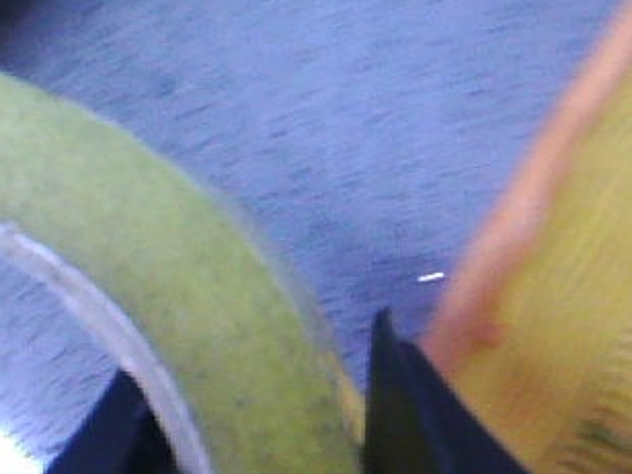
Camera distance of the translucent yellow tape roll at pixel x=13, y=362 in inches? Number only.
12.6
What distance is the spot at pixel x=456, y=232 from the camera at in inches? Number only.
13.0
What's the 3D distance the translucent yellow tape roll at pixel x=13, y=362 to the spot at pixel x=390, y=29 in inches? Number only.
6.6
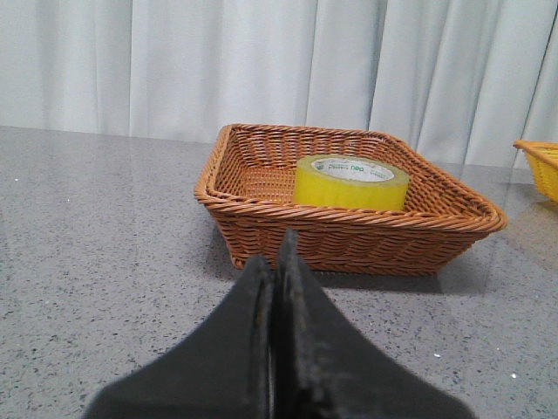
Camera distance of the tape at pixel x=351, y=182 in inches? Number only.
15.1
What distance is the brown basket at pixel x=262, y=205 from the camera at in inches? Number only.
11.7
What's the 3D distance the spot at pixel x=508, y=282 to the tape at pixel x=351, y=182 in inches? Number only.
6.2
